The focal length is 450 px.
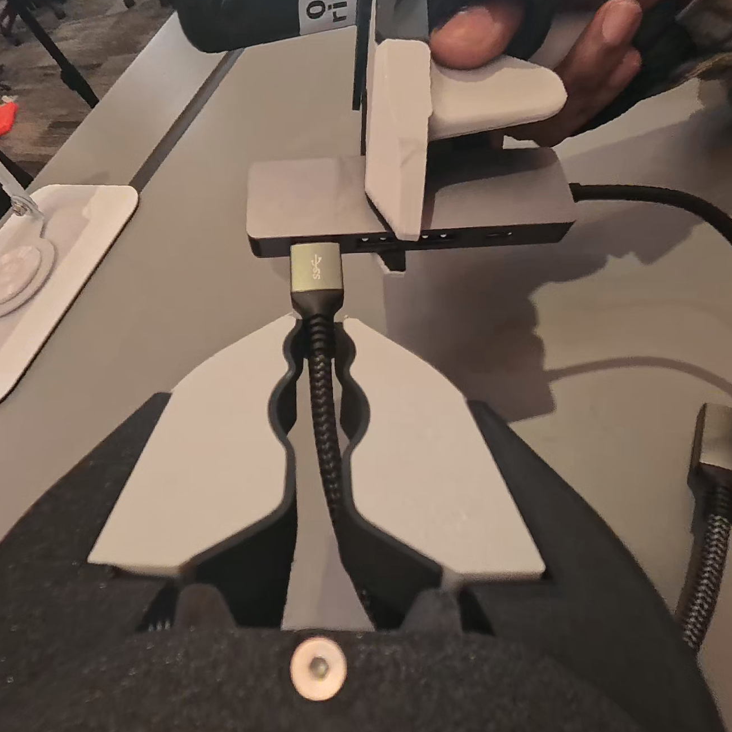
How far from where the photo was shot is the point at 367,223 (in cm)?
13.5

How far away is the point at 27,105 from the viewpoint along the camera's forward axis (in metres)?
2.519

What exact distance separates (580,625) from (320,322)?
89 millimetres

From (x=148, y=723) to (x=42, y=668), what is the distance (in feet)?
0.054

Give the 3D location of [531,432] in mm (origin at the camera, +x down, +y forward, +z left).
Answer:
(29, 209, -70)

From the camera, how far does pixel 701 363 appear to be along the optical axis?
0.207 m

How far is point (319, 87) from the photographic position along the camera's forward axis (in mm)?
386

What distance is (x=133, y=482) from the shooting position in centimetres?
7.1

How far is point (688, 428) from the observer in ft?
0.643

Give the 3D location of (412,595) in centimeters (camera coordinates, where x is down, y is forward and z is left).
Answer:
(3.5, 7.1, -0.6)

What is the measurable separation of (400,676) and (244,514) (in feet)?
0.102

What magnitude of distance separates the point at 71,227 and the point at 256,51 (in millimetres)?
257

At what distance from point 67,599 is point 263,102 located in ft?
1.445

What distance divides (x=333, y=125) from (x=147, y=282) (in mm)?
190

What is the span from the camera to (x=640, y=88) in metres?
0.187

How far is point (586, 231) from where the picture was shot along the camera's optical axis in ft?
0.823

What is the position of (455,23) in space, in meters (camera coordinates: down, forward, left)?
(-0.101, 0.136, -0.025)

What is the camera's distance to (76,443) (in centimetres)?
27.1
